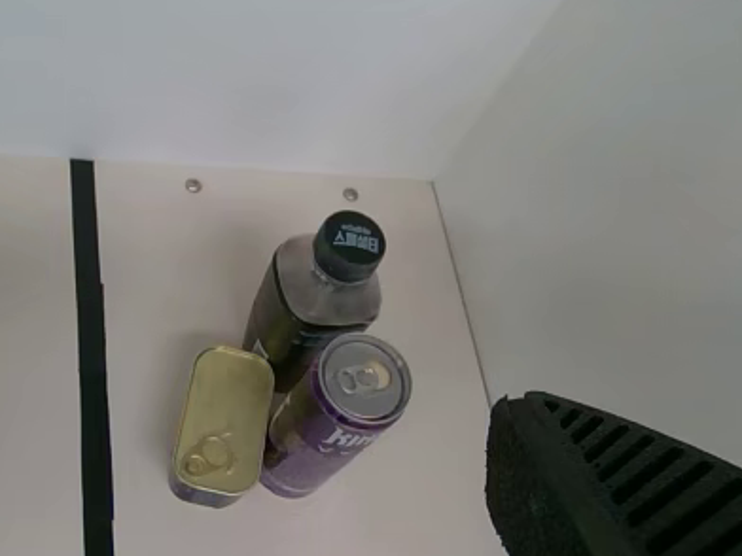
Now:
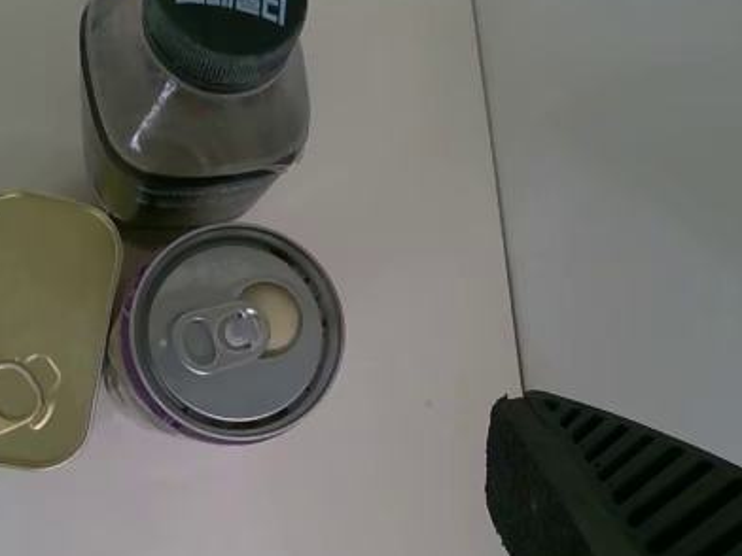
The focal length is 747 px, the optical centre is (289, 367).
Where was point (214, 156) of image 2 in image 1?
[339, 314]
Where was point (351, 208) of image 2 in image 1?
hidden
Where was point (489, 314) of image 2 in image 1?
[482, 436]
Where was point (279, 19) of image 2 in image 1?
[375, 251]
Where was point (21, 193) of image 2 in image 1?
[223, 348]
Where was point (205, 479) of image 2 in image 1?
[314, 529]
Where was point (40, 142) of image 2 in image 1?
[213, 333]
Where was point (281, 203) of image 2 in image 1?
hidden
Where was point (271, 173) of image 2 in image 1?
[363, 326]
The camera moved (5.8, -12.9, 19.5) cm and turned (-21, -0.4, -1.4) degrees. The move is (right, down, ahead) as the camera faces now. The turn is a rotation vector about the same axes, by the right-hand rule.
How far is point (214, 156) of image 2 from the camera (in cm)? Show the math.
In image 1: (339, 314)
Lens distortion: small
With the camera's turn undone = (339, 314) rotated by (21, 0.4, 1.4) degrees = (355, 19)
Shift in x = 355 - 214 = 141 px
Pixels from centre = 355 - 289 = 66 px
Depth = (focal length · move right - pixels from centre · move ahead) / shift = (747 · 5.8 - 66 · 19.5) / 141 = (4332.6 - 1287) / 141 = 3045.6 / 141 = 21.6 cm
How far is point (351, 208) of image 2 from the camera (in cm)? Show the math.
In image 1: hidden, so can't triangulate
Estimated depth ≈ 36.0 cm
